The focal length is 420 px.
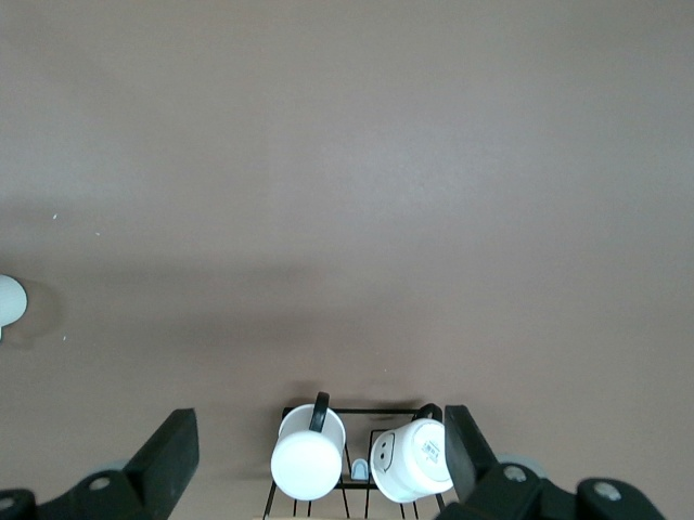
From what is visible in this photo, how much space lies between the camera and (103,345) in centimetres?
64.3

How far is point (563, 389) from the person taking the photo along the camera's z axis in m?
0.656

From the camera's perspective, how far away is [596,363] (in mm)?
651

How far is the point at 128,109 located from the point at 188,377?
40.7 centimetres

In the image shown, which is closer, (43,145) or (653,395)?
(43,145)

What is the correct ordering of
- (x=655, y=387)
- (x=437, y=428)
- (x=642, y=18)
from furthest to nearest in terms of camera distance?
(x=655, y=387) → (x=642, y=18) → (x=437, y=428)

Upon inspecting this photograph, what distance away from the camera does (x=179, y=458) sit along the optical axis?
0.435 ft

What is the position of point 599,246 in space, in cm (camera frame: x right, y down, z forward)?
(37.5, -2.3, 62.6)

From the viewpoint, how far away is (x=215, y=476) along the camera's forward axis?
0.672 m

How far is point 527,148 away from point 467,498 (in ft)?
1.979

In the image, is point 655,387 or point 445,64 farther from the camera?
point 655,387

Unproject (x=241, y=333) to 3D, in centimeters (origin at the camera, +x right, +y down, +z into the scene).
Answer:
(-16.6, 10.9, 64.1)

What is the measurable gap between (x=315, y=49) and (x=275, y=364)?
0.467 metres

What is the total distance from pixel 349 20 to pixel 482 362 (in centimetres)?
54.0

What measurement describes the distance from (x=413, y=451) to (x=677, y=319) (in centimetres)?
47.1

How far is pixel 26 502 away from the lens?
0.097 meters

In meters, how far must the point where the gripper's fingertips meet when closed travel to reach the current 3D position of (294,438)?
0.383

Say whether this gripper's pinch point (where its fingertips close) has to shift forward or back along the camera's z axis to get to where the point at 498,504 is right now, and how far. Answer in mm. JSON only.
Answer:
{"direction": "back", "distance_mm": 71}

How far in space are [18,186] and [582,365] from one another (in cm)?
89.3

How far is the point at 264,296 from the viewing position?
63.4 centimetres

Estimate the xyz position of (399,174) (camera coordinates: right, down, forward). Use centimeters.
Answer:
(7.2, -12.6, 61.1)

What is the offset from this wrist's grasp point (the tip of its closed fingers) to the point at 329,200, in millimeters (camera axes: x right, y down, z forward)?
(-19, -149, 452)

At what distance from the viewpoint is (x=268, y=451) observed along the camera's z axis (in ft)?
2.190

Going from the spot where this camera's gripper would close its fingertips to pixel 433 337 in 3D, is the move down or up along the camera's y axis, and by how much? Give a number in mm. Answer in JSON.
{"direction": "down", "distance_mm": 57}

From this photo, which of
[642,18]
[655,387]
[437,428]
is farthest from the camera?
[655,387]

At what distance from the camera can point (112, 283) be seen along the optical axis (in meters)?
0.630
